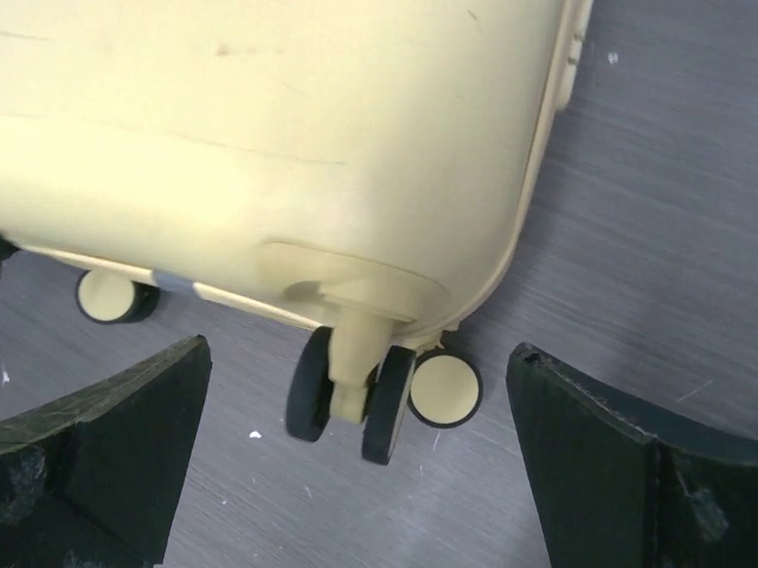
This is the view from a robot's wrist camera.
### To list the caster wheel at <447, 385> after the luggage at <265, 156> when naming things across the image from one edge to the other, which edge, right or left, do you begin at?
left

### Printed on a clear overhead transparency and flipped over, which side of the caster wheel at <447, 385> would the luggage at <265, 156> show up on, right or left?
right

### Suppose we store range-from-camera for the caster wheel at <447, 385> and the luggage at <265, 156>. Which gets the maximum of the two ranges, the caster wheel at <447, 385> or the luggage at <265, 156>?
the caster wheel

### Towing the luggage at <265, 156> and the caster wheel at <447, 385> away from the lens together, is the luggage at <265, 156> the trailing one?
yes

